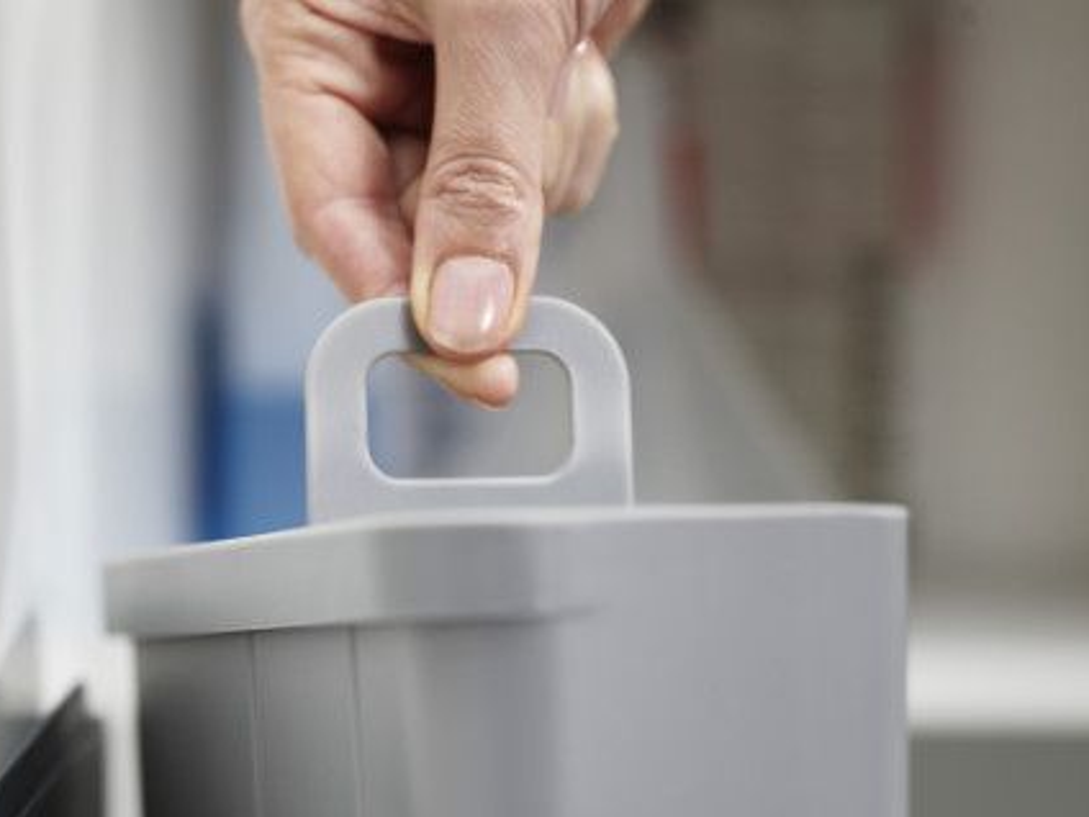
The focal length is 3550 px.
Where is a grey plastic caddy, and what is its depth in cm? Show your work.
Pixel: (530, 746)
Edges: (145, 669), (900, 815)
Apparent size = √((900 - 145)² + (815 - 669)²) = 769 px
True size ≈ 14.1 cm
Distance from the camera = focal length · true size / apparent size = 3550 · 14.1 / 769 = 65.1 cm
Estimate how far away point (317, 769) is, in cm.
69.2
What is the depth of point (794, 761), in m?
0.651
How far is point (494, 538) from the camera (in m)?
0.627
